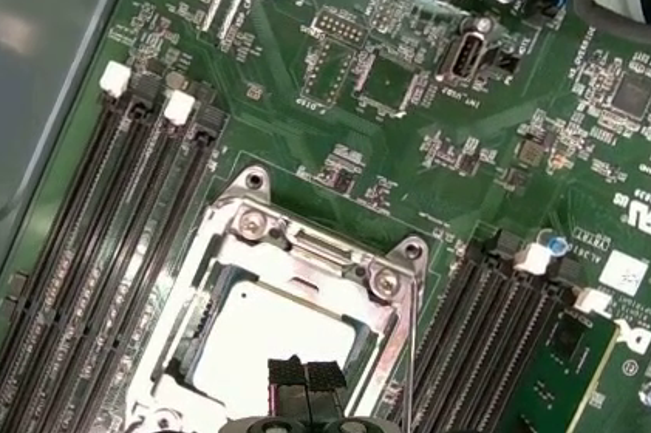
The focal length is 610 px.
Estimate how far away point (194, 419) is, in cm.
19.3
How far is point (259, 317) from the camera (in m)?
0.190
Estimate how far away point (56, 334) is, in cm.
19.6
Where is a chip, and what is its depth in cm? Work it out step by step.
Pixel: (633, 96)
Edge pixels: (624, 113), (643, 76)
Span in the image = sqrt((643 - 624)^2 + (113 - 76)^2) = 42 px
Real span ≈ 1.3 cm
Distance from the camera = focal length * real span / span in the image = 610 * 1.3 / 42 = 18.9 cm
